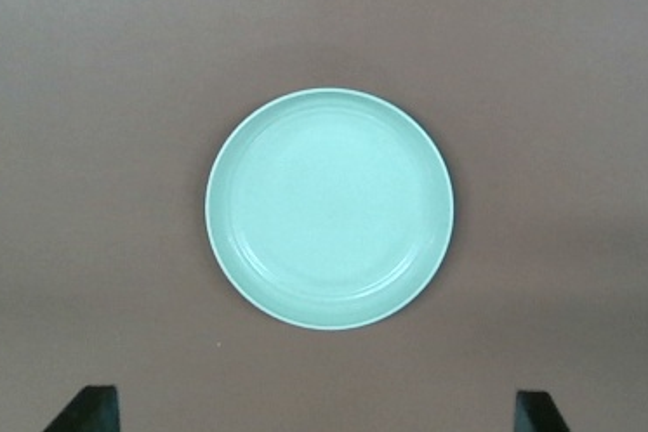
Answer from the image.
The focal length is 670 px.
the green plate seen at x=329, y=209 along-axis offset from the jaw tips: 16 in
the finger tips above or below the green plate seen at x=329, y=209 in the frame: below
